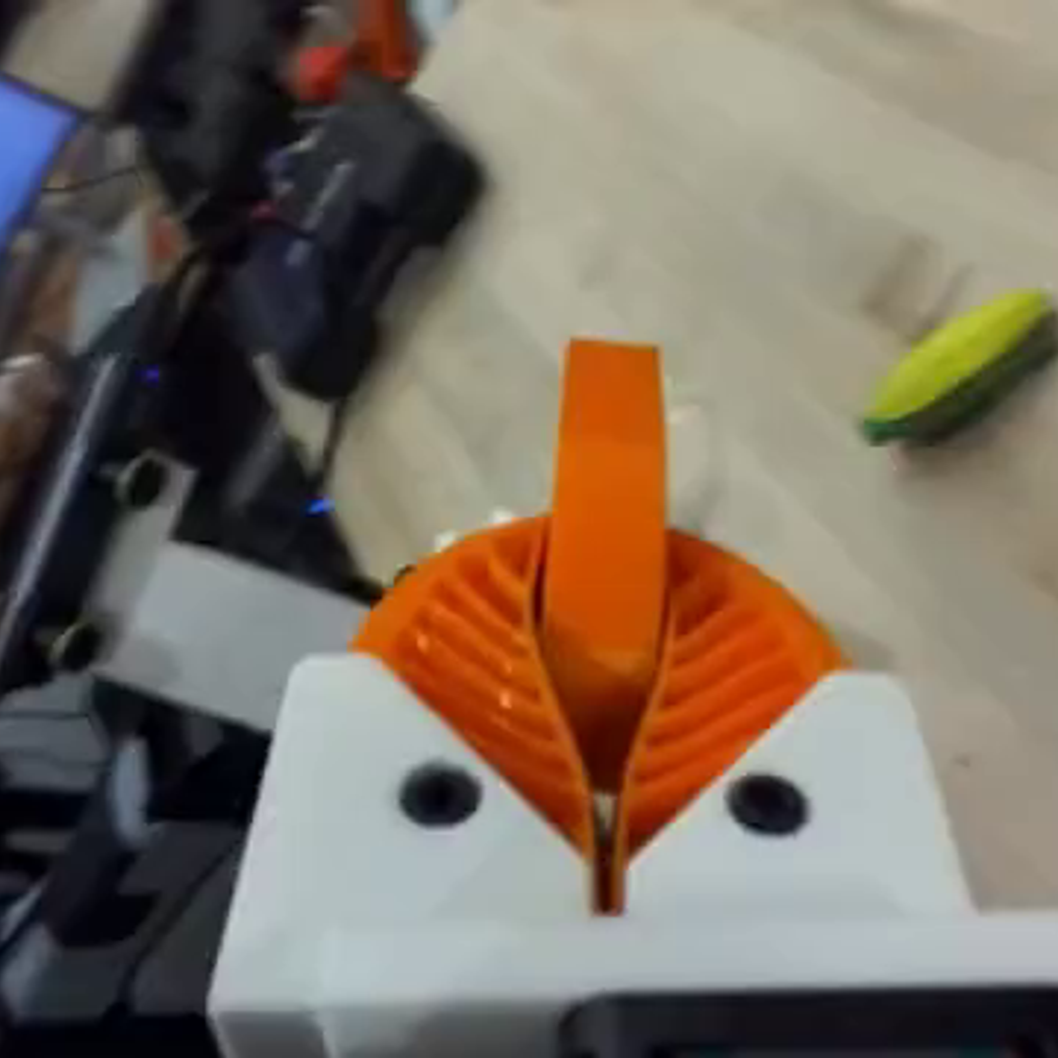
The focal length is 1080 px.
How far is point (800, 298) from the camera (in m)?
0.571
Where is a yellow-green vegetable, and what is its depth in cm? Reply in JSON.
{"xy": [962, 360], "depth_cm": 45.9}
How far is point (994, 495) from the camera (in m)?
0.464
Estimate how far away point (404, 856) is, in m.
0.124
